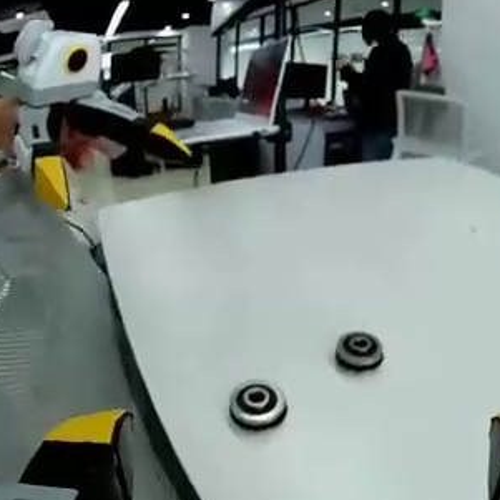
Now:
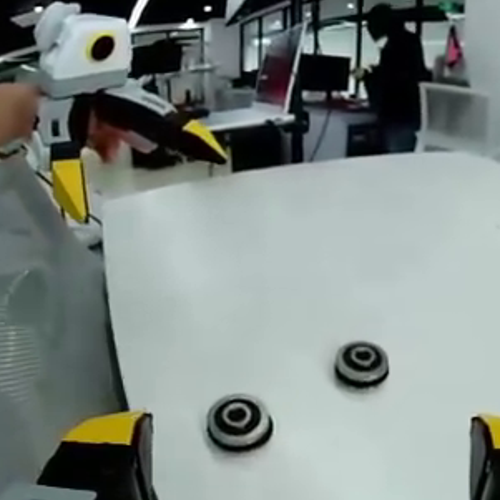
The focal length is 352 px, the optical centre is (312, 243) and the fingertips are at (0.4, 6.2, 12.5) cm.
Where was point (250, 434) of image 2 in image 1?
[268, 414]
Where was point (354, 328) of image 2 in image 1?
[350, 319]
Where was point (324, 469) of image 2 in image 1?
[335, 442]
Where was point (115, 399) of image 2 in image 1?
[126, 386]
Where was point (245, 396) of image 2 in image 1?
[262, 381]
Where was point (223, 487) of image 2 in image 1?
[247, 462]
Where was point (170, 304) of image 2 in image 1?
[177, 301]
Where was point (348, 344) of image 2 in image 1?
[346, 334]
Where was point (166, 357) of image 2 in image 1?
[180, 348]
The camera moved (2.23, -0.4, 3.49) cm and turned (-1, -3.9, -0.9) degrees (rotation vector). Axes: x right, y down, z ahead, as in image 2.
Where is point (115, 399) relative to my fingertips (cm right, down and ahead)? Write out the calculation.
In image 1: (126, 386)
Lens distortion: too large to triangulate
Depth by eye ≈ 23.9 cm
Right of the camera ≈ -16.4 cm
Down from the camera ≈ 13.0 cm
From the fingertips = (right, down, depth) - fingertips = (-16.4, 13.0, 23.9) - (0.4, 6.2, 12.5) = (-16.8, 6.8, 11.4) cm
Is that point where the fingertips would close? no
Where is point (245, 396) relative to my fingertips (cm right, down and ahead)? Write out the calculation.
In image 1: (262, 381)
Lens distortion: large, but it mostly cancels out here
Corrected for the turn = (262, 381) rotated by (1, 3.9, 0.9) degrees = (284, 372)
Shift in x = 284 - 245 = 39 px
Pixels from centre = 284 - 312 = -28 px
Depth = (focal length * move right - pixels from centre * move ahead) / shift = (352 * 2.23 - (-28) * 3.49) / 39 = (784.96 - (-97.72)) / 39 = 882.68 / 39 = 22.6 cm
Right of the camera ≈ -4.7 cm
Down from the camera ≈ 10.7 cm
From the fingertips = (right, down, depth) - fingertips = (-4.7, 10.7, 22.6) - (0.4, 6.2, 12.5) = (-5.1, 4.5, 10.1) cm
Is that point where the fingertips would close? no
